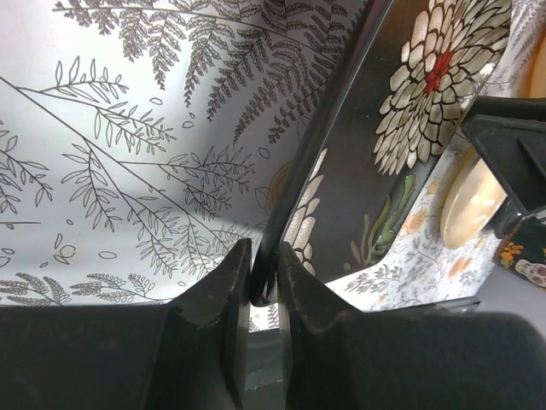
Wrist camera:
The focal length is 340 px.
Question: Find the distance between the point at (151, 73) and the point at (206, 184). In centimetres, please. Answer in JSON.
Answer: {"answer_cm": 5.7}

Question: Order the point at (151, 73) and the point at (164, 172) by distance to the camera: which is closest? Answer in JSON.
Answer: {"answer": "point at (151, 73)"}

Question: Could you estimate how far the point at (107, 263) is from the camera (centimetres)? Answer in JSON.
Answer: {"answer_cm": 15.2}

